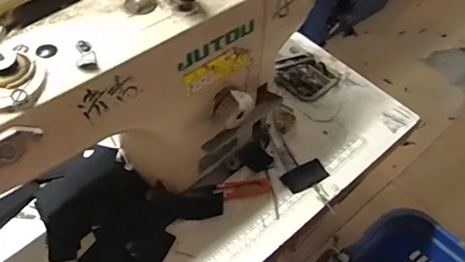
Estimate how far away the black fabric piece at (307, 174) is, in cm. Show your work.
Edges: (284, 185), (323, 165)
Actual size ≈ 5.7 cm
Apparent size = √((323 − 284)² + (185 − 165)²) = 44 px
Focal length ≈ 430 px
Distance from the camera = focal length × actual size ÷ apparent size = 430 × 5.7 ÷ 44 = 55.7 cm
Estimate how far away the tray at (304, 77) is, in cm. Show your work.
Edges: (279, 59), (327, 92)
Actual size ≈ 8.9 cm
Apparent size = √((327 − 279)² + (92 − 59)²) = 58 px
Distance from the camera = focal length × actual size ÷ apparent size = 430 × 8.9 ÷ 58 = 66.0 cm
